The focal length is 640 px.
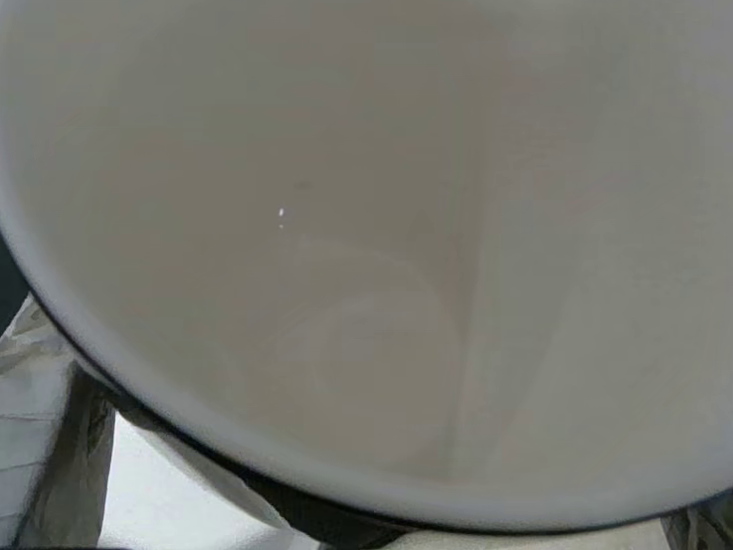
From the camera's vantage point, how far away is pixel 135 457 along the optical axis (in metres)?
0.209

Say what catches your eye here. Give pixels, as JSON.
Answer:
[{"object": "mug", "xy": [439, 213]}]

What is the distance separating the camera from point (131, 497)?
207 millimetres

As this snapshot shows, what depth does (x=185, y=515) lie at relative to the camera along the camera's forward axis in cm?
20.8

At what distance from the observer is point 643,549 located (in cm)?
23.6
